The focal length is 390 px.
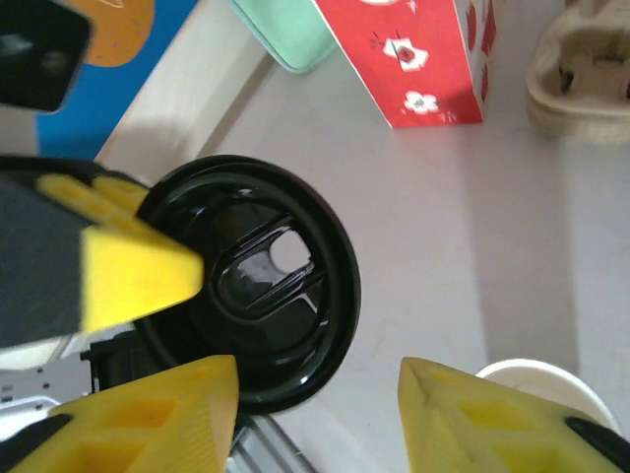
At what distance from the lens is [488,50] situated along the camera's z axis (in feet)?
1.35

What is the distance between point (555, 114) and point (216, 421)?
35.4 cm

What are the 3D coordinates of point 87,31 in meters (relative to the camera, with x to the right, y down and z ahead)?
(-0.090, -0.082, 0.153)

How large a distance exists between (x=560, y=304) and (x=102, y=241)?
1.169 feet

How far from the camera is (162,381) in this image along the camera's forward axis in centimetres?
7.6

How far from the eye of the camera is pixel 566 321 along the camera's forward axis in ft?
1.07

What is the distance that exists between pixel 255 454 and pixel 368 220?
296 millimetres

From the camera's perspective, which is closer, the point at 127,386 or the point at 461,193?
the point at 127,386

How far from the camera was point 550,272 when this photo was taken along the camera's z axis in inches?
13.53

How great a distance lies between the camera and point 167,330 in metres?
0.14

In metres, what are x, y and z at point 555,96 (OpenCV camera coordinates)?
(0.202, -0.117, 0.319)

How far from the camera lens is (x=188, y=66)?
2.050 ft

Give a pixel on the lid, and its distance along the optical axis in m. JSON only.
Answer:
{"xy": [257, 286], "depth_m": 0.138}

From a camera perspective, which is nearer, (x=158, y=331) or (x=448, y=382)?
(x=448, y=382)

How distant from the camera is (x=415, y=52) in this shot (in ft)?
1.12

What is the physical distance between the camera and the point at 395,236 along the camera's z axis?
43.3 centimetres

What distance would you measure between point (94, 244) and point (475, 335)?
33.7cm
